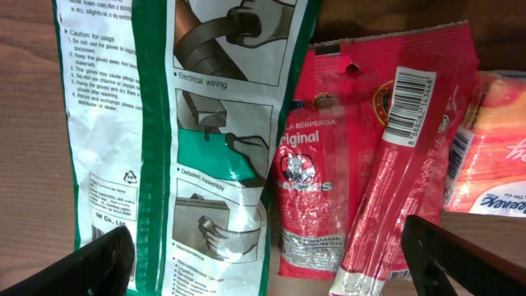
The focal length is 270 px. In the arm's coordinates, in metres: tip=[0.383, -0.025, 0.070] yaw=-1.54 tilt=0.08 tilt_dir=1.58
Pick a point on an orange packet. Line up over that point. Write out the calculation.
Orange packet: pixel (493, 144)
Where the gripper would land: (267, 186)
Gap right in the picture ≈ 0.108 m
Gap up in the picture ≈ 0.021 m
Picture right, in the arm's axes = (cos(yaw), sin(yaw)) = (cos(-1.54), sin(-1.54)) = (0.031, -1.000)
Picture up, in the arm's axes = (-sin(yaw), cos(yaw)) = (1.000, 0.031)
Move = gap right * picture right + gap up * picture up = 0.108 * (0.031, -1.000) + 0.021 * (1.000, 0.031) = (0.024, -0.107) m
Goal = tip + move = (0.383, -0.025) + (0.024, -0.107) = (0.407, -0.132) m
Distance to move = sqrt(0.024^2 + (-0.107)^2) = 0.110 m
Lined up before the move (within 0.02 m)? 0.110 >= 0.02, so no
